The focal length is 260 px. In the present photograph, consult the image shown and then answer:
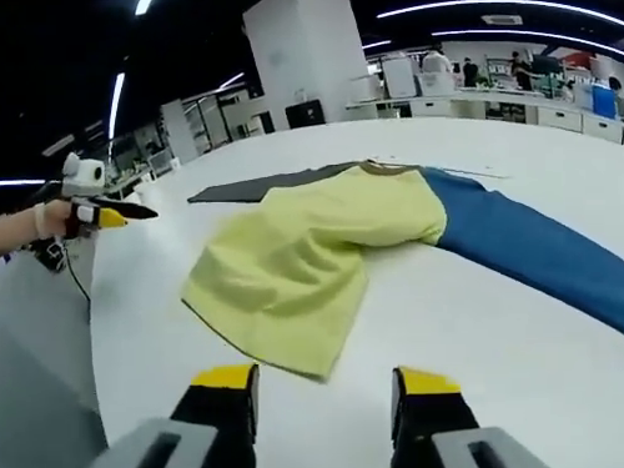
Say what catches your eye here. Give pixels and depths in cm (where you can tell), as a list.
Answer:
- white table (531, 362): 10.8 cm
- white pillar (318, 50): 232.0 cm
- grey sleeve (262, 184): 57.5 cm
- blue sleeve (555, 262)

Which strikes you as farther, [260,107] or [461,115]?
[260,107]

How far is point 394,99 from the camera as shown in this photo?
212.6cm

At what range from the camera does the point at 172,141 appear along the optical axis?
209.95 inches

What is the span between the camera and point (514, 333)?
130 mm

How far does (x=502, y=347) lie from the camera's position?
0.416ft

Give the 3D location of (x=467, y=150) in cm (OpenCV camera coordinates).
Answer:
(33.1, -18.3, 47.6)

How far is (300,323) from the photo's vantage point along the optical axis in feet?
0.632

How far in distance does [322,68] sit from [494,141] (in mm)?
2468

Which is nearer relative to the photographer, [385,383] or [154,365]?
[385,383]

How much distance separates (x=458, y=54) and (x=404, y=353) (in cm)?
677.6

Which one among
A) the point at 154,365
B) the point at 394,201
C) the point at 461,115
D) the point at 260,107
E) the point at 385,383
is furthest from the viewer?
the point at 260,107

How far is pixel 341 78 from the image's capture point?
2.592 metres

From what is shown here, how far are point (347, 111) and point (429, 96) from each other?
3.354 feet

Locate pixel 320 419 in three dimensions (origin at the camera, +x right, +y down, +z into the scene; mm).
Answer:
(4, 108, 126)

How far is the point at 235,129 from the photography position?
573.7cm

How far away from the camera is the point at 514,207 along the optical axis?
25.0 cm

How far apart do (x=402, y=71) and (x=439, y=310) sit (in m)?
2.424
